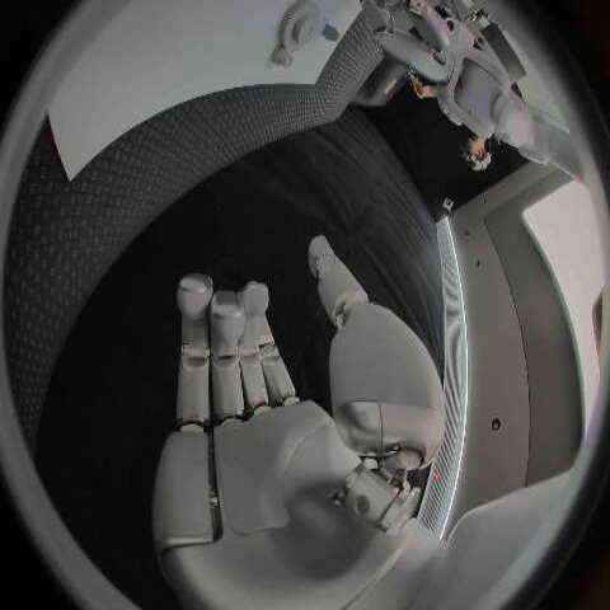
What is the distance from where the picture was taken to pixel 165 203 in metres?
0.176

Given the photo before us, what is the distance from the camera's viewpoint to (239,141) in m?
0.231

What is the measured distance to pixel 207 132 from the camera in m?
0.158

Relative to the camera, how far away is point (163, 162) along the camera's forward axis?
0.421 feet

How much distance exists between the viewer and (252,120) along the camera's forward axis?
0.697ft

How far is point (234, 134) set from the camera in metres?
0.205

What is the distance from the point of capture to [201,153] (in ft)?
0.575

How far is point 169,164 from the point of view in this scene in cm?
13.9
